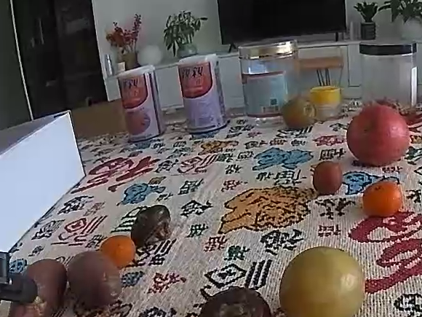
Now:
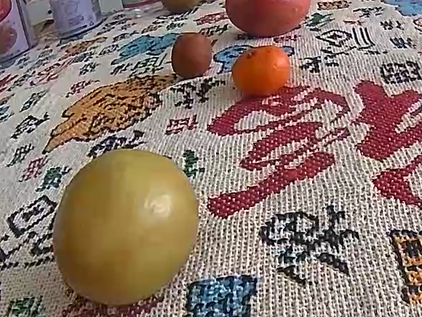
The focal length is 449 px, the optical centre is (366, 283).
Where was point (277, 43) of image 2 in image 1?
[386, 173]
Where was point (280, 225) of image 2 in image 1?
[406, 300]
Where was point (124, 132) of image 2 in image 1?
[286, 230]
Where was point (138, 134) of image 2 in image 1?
[297, 232]
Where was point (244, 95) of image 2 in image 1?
[370, 214]
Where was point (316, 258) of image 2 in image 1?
out of view
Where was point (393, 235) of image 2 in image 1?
out of view
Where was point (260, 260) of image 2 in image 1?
out of view
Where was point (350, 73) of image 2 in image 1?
out of view
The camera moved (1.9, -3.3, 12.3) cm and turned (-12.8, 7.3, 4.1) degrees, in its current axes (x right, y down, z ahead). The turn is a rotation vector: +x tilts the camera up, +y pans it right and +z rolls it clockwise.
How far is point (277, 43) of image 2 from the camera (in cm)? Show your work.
Match in image 1: (386, 173)
Lens distortion: too large to triangulate
Estimated depth ≈ 30.0 cm
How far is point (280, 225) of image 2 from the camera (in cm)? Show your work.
Match in image 1: (406, 300)
Lens distortion: small
Without the rotation = (406, 300) rotated by (12.8, -7.3, -4.1) degrees = (346, 198)
Parallax in x = 346 − 280 = 66 px
Pixels from centre = 346 − 366 = -20 px
Depth = (focal length × move right − pixels from centre × move ahead) ÷ parallax = (449 × 1.9 − (-20) × 12.3) ÷ 66 = (853.1 − (-246)) ÷ 66 = 1099.1 ÷ 66 = 16.7 cm
